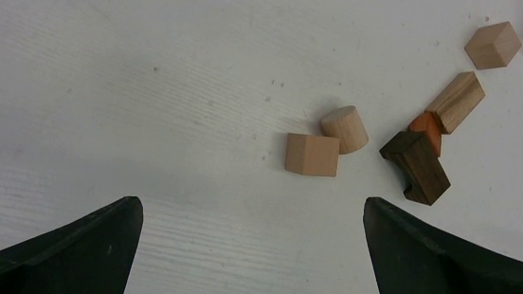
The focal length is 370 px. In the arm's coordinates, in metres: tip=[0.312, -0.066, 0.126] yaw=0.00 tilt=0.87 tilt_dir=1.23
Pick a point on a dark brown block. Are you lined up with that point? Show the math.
Dark brown block: at (409, 149)
Where the gripper would land if lowered vertically: (190, 188)
Gap right in the picture ≈ 0.176 m
Gap up in the picture ≈ 0.028 m
Picture right, in the arm's axes = (cos(yaw), sin(yaw)) = (cos(0.00), sin(0.00)) = (1.000, 0.000)
Picture up, in the arm's axes = (-sin(yaw), cos(yaw)) = (0.000, 1.000)
Move = gap right × picture right + gap up × picture up = 0.176 × (1.000, 0.000) + 0.028 × (0.000, 1.000) = (0.176, 0.028) m
Target = tip + move = (0.312, -0.066) + (0.176, 0.028) = (0.488, -0.038) m
Length of the move = √(0.176² + 0.028²) = 0.178 m
Lined up (within 0.02 m)? 0.178 ≥ 0.02, so no
